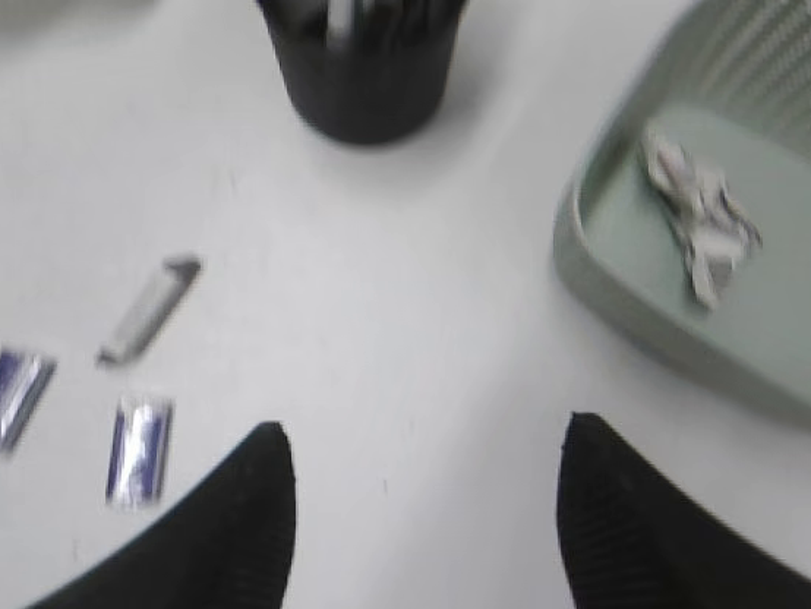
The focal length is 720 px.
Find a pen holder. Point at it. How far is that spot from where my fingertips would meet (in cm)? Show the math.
Where the fingertips would meet: pixel (430, 475), depth ≈ 12.1 cm
Pen holder: pixel (357, 94), depth ≈ 29.2 cm
Ahead = object depth - fingertip depth = 29.2 - 12.1 = 17.1 cm
Right of the fingertips ≈ -3.1 cm
Down from the fingertips ≈ -11.9 cm
Straight-line distance = sqrt(ahead^2 + right^2 + down^2) = sqrt(17.1^2 + (-3.1)^2 + (-11.9)^2) = 21.1 cm
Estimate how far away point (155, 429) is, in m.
0.322
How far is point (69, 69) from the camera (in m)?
0.339
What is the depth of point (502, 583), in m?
0.337
